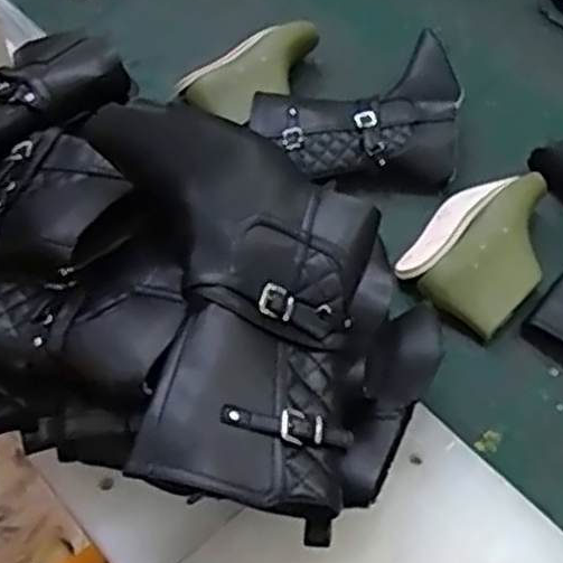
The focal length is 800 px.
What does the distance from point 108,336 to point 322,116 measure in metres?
0.431

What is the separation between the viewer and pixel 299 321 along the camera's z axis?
51.6 cm

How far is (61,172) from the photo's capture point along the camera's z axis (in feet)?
1.897

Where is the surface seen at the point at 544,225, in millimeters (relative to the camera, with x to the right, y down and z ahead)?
(267, -57, 804)

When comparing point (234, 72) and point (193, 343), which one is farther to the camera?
point (234, 72)

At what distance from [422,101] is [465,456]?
16.41 inches

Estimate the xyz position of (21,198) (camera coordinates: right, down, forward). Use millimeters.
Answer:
(-182, -59, 571)

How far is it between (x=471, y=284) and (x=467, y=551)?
0.806ft

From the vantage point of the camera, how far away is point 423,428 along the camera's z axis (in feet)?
2.045

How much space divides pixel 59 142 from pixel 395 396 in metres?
0.306

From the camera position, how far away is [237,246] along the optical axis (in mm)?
522

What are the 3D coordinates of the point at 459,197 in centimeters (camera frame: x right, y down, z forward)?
(18.7, -8.8, 83.5)

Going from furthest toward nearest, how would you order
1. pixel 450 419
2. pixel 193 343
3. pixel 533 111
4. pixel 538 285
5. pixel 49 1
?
pixel 49 1 → pixel 533 111 → pixel 538 285 → pixel 450 419 → pixel 193 343

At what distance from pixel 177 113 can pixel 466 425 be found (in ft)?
1.160

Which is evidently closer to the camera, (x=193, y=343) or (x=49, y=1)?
(x=193, y=343)

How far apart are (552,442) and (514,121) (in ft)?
1.349

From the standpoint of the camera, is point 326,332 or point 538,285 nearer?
point 326,332

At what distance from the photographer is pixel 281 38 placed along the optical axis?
919 mm

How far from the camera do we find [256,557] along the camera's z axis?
58.0 centimetres

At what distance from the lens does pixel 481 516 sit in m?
0.593

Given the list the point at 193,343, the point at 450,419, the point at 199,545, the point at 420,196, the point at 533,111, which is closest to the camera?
the point at 193,343

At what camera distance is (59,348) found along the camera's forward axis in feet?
1.736

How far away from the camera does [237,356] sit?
494mm
